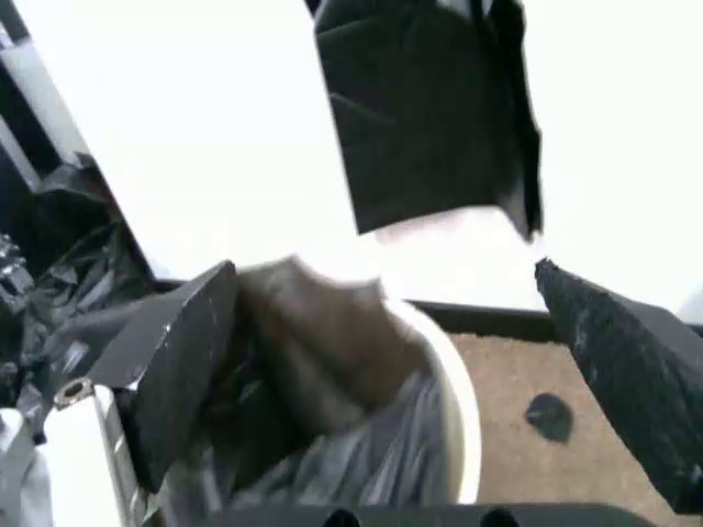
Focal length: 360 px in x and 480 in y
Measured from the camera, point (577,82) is 436 mm away.
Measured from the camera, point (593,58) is 418 mm away.
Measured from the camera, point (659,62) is 400 mm away.
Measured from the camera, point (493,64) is 377 mm away.
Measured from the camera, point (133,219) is 857 mm away.
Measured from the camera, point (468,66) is 434 mm away.
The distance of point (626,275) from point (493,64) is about 348 mm.
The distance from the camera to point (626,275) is 529 mm.
